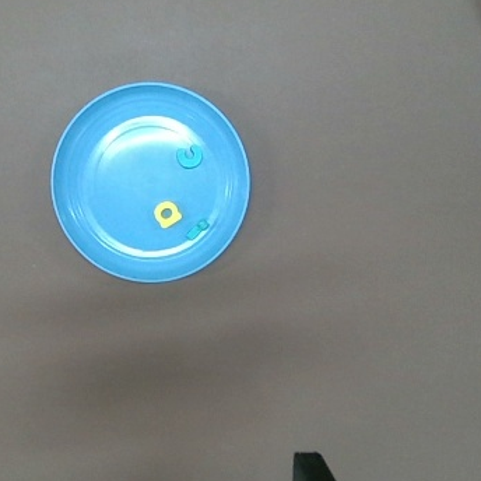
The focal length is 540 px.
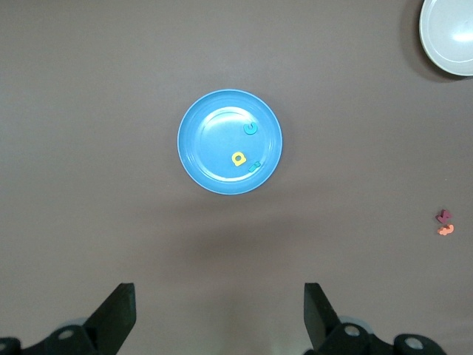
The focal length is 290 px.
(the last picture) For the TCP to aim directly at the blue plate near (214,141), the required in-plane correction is 37 millimetres to the left and 103 millimetres up.
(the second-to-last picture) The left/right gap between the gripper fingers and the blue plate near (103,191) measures 59 millimetres to the left.
